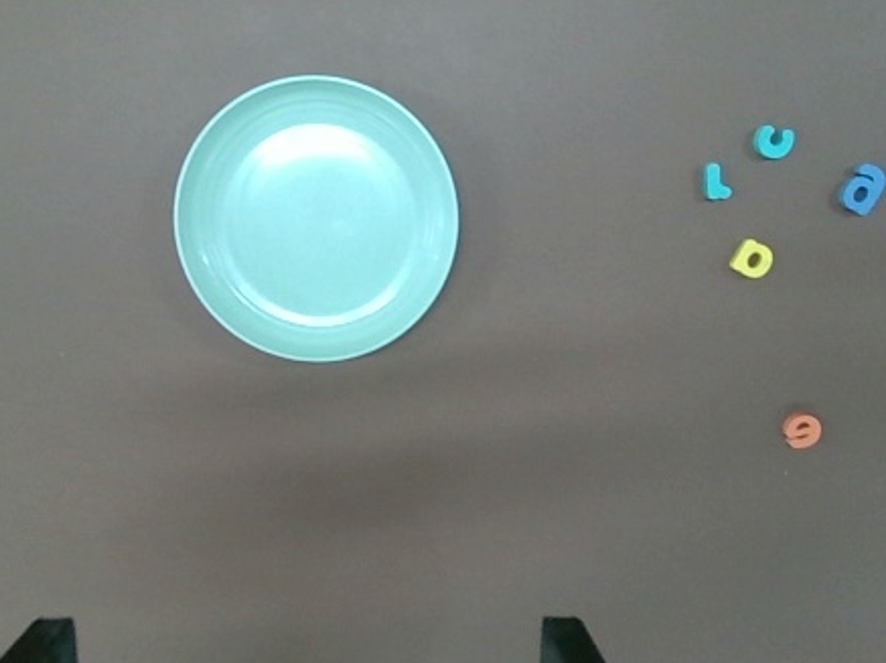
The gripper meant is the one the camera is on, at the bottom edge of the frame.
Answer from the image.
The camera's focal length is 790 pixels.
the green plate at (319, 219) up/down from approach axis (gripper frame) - 4.4 inches up.
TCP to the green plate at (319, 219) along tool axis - 16.1 inches.
